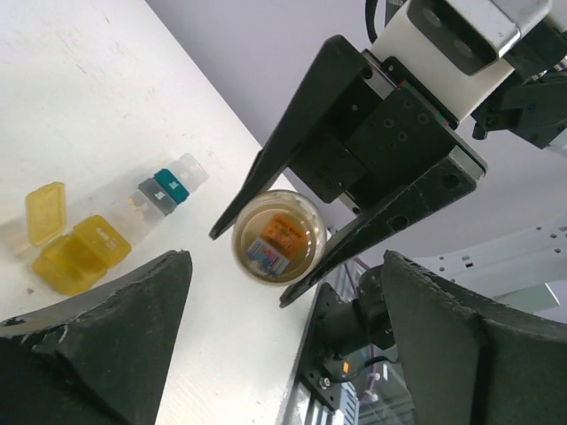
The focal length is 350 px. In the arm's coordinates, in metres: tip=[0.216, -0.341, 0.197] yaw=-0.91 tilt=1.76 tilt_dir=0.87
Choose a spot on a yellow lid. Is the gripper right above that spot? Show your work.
Yellow lid: at (46, 207)
Spot straight below the gripper: (274, 264)
Gap right in the picture ≈ -0.089 m
Gap up in the picture ≈ 0.074 m
Picture right, in the arm's axes = (cos(yaw), sin(yaw)) = (cos(-0.91), sin(-0.91)) = (0.614, -0.790)
Picture up, in the arm's axes = (-sin(yaw), cos(yaw)) = (0.790, 0.614)
Move = gap right * picture right + gap up * picture up = -0.089 * (0.614, -0.790) + 0.074 * (0.790, 0.614) = (0.004, 0.116) m
New position = tip + move = (0.216, -0.341) + (0.004, 0.116) = (0.220, -0.225) m
Distance to move = sqrt(0.004^2 + 0.116^2) = 0.116 m
Lined up (within 0.02 m)? 0.116 >= 0.02, so no
